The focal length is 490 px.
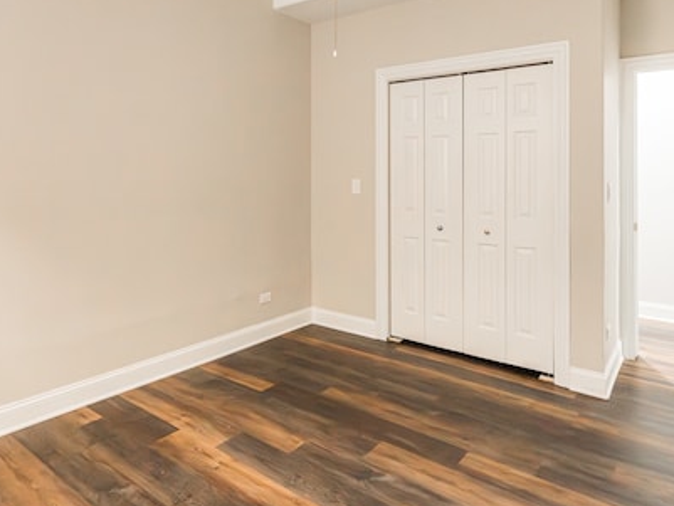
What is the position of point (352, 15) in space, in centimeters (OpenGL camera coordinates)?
(13, 200, -400)

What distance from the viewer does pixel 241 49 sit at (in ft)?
12.2

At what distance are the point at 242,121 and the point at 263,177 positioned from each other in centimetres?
47

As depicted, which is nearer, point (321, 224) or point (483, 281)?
point (483, 281)

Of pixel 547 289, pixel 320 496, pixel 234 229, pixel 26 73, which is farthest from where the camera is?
pixel 234 229

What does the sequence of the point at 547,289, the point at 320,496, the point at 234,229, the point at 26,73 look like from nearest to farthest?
the point at 320,496 < the point at 26,73 < the point at 547,289 < the point at 234,229

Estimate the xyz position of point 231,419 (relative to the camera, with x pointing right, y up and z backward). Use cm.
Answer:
(-58, -92, -287)

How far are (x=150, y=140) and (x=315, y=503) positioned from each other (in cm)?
236

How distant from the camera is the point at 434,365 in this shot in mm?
3594

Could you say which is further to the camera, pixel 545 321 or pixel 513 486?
pixel 545 321

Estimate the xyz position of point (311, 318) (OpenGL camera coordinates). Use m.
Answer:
(-0.22, -0.58, -4.58)

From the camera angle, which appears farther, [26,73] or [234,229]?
[234,229]

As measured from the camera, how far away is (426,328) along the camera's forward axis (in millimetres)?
3929

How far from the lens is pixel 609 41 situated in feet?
9.74

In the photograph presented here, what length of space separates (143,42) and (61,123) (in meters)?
0.75

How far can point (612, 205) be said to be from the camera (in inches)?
127

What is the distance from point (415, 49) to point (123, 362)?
300cm

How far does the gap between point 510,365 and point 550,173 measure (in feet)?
4.53

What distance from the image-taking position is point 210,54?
3507mm

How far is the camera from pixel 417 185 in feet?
12.6

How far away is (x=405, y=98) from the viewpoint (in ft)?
12.5

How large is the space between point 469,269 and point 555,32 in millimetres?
1711

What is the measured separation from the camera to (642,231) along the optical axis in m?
4.68
